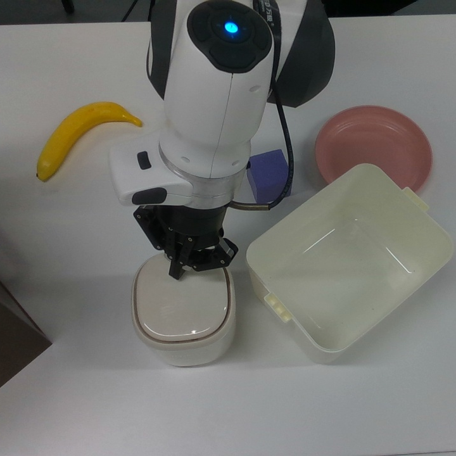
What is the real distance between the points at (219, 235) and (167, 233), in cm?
5.8
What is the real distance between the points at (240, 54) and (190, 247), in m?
0.263
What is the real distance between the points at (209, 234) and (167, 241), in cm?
6.1
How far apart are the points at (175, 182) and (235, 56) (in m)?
0.138
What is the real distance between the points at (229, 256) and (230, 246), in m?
0.014
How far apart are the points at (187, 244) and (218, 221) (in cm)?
5.9
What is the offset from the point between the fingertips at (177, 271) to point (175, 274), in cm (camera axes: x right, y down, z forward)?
0.1, 0.3, -1.4
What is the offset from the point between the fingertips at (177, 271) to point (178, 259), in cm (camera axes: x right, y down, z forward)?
0.9, -1.8, -4.2
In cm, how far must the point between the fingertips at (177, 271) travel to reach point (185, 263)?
4.9
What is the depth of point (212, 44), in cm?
43.0
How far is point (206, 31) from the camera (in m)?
0.433
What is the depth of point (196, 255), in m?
0.677
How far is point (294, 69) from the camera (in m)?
0.535
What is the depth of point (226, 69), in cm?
43.1
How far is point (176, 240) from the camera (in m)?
0.653
